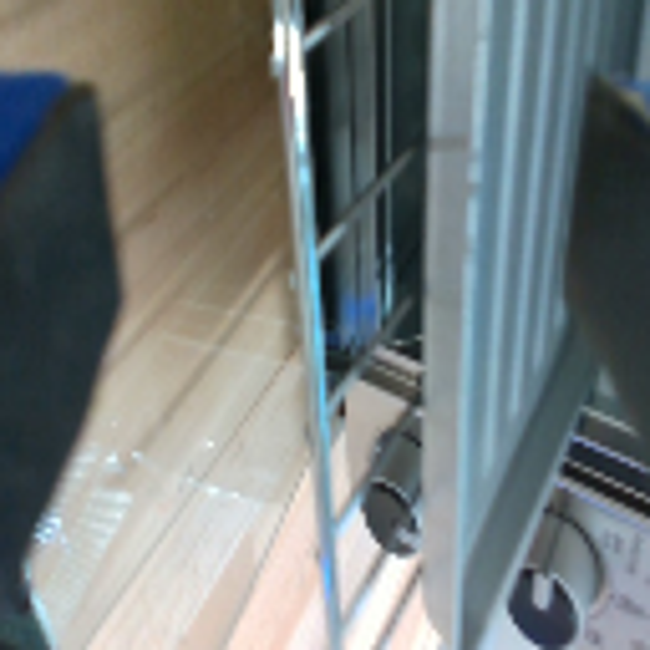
- d(the oven knob at (540, 601), the point at (251, 236)) (inches): 6.0
- d(the point at (616, 454), the point at (220, 48)) (inches): 6.9
- d(the point at (170, 302), the point at (347, 317)) (inches): 3.5
